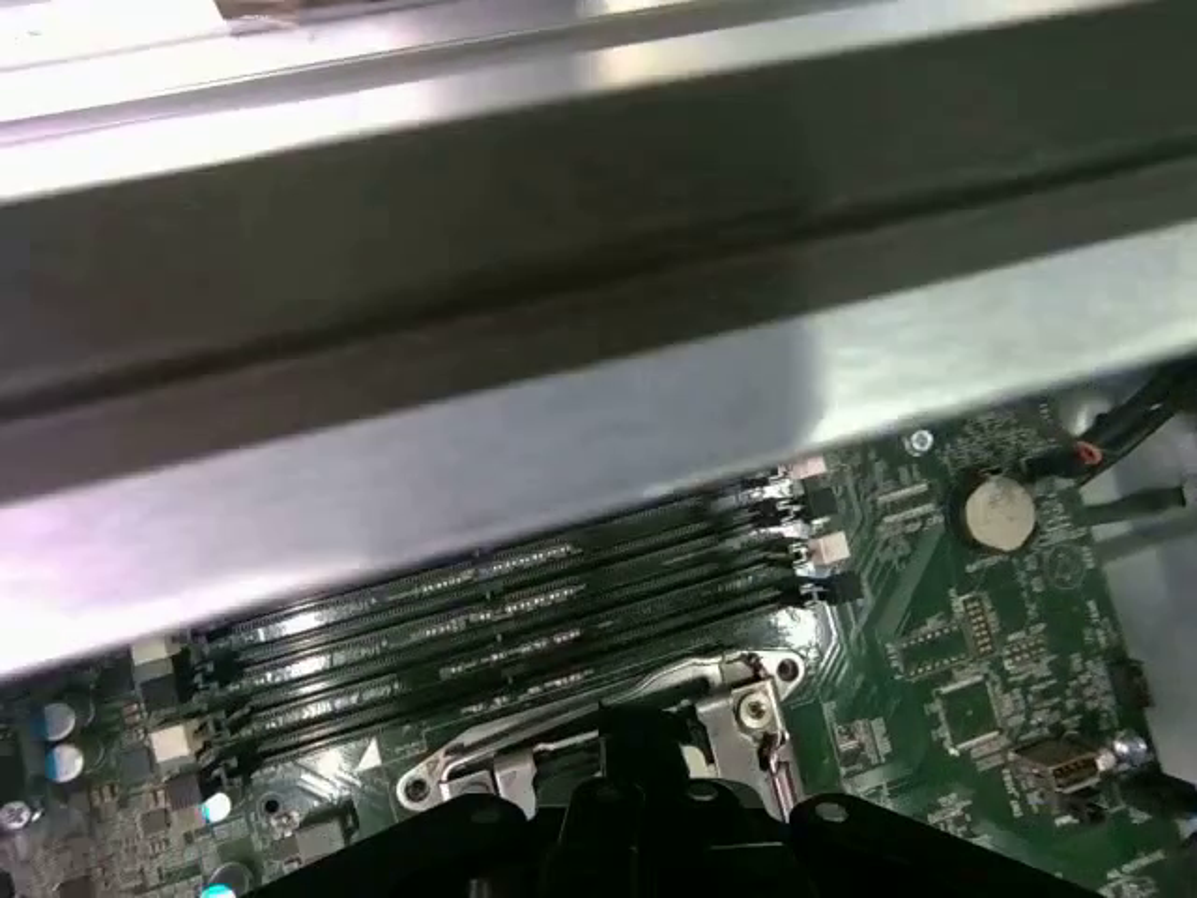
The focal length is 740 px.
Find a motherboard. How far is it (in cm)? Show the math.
Pixel: (966, 693)
Opposite edges: (129, 650), (1123, 650)
Span in the image = 1123 - 129 = 994 px
True span ≈ 25.0 cm
Distance from the camera = focal length · true span / span in the image = 740 · 25.0 / 994 = 18.6 cm
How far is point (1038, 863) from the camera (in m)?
0.196
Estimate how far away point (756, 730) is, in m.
0.181
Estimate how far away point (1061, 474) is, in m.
0.201
